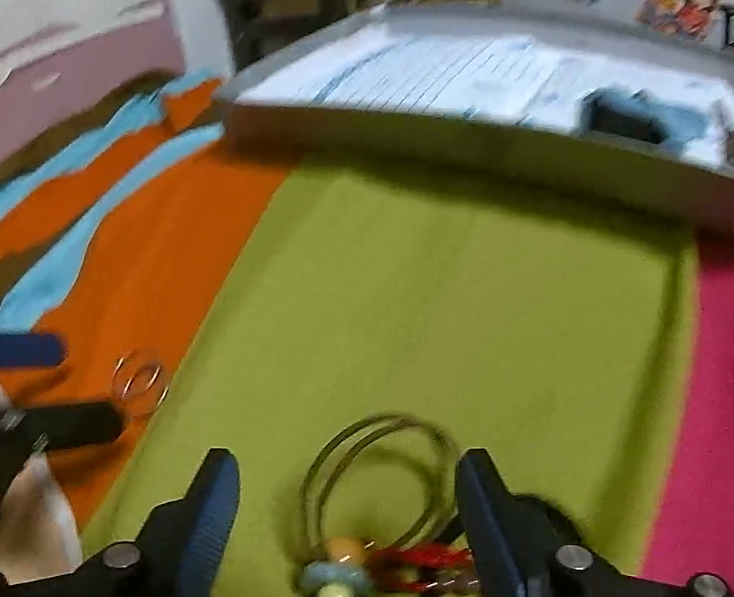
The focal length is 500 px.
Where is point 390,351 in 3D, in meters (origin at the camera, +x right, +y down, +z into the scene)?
(0.009, 0.021, 0.195)

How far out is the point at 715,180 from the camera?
16.1 centimetres

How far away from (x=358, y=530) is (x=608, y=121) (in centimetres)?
19.7

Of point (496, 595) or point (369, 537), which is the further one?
point (369, 537)

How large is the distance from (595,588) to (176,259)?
0.823 ft

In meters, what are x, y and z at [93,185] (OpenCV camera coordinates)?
(-0.430, -0.187, 0.684)

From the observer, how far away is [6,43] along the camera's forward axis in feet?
2.25

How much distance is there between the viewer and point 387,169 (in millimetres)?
249

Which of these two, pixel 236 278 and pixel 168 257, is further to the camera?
pixel 168 257

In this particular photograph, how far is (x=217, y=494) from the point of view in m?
0.10

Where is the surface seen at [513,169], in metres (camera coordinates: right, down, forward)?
(0.067, -0.059, 0.215)

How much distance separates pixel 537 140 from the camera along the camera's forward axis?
19.5 cm

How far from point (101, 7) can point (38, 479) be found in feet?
3.55

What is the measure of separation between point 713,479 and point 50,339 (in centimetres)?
29.0

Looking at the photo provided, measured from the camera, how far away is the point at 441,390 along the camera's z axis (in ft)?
0.60

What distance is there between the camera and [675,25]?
1437mm

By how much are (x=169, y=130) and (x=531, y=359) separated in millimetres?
830

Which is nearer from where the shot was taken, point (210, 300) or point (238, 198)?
point (210, 300)

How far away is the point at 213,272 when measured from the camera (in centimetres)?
24.0

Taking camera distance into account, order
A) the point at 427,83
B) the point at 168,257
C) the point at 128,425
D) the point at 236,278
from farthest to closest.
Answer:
the point at 427,83
the point at 168,257
the point at 236,278
the point at 128,425

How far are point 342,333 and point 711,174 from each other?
0.17 meters

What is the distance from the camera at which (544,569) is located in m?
0.07

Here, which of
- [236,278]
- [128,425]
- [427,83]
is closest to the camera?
[128,425]
